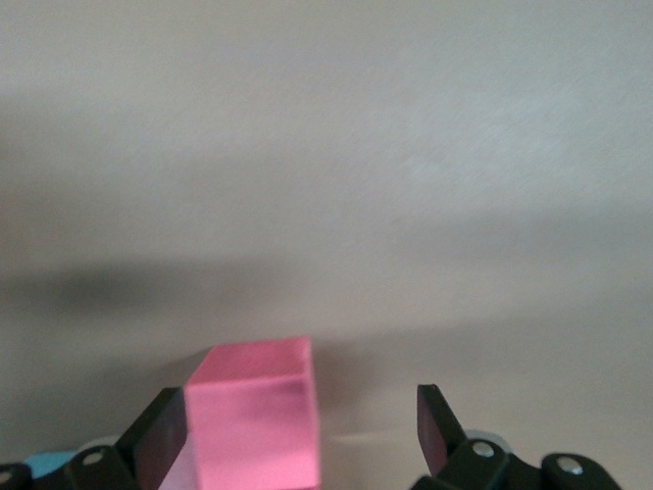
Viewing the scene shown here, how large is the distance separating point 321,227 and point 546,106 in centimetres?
15.6

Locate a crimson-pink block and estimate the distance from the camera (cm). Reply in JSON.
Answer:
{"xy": [255, 407], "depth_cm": 18.4}

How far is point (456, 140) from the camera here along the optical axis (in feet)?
0.790

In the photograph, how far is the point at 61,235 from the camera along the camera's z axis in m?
0.240

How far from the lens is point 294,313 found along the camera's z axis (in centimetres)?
24.8

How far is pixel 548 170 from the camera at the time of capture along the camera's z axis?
0.244 m

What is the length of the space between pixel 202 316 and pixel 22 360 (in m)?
0.118

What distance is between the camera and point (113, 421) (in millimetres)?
253

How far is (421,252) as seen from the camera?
0.247 m

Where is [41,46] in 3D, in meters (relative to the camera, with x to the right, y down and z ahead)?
(-0.168, -0.117, 0.229)

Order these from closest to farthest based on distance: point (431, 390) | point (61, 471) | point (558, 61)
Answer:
point (61, 471)
point (431, 390)
point (558, 61)

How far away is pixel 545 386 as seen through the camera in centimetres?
25.8

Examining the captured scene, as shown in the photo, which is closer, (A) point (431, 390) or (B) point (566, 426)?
(A) point (431, 390)

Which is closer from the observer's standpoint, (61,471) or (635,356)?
(61,471)

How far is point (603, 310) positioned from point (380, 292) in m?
0.147

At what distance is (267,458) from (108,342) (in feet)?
0.433

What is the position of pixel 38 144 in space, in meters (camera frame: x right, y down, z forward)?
(-0.174, -0.061, 0.235)

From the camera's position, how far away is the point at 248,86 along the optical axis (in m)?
0.235
